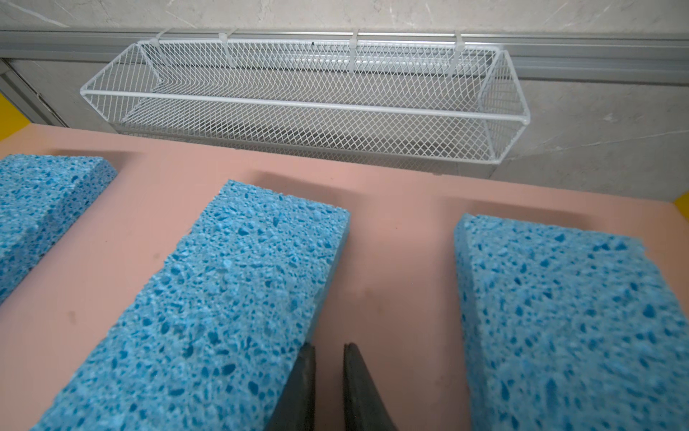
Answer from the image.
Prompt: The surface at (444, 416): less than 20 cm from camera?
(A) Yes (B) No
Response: (A) Yes

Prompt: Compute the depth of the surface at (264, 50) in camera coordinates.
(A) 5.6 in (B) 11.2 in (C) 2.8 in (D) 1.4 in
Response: (B) 11.2 in

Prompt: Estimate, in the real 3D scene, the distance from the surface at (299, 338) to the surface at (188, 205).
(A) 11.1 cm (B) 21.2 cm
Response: (A) 11.1 cm

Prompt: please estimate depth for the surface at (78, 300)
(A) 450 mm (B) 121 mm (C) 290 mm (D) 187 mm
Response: (B) 121 mm

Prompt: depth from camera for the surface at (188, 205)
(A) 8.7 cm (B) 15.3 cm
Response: (B) 15.3 cm

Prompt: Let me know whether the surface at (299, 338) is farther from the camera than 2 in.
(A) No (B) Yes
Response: (B) Yes

